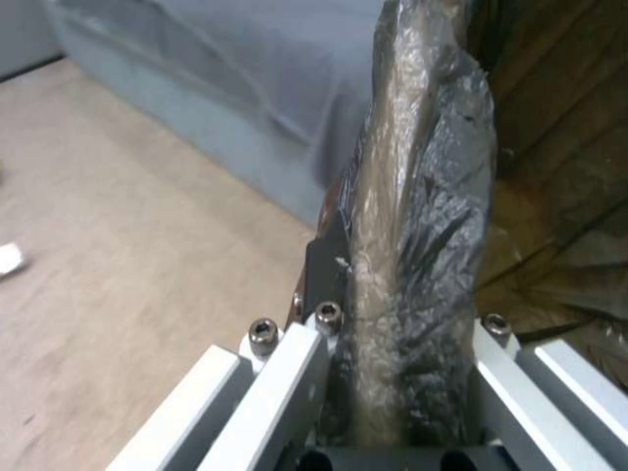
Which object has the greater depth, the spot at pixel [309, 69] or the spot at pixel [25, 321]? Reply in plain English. The spot at pixel [25, 321] lies farther out.
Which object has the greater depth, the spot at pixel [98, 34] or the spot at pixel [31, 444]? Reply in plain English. The spot at pixel [98, 34] lies farther out.
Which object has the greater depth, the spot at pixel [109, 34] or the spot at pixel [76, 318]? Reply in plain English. The spot at pixel [109, 34] lies farther out.
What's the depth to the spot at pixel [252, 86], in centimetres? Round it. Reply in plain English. I'd estimate 56 centimeters.
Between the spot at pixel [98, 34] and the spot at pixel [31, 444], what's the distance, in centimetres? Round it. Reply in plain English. It comes to 84 centimeters.
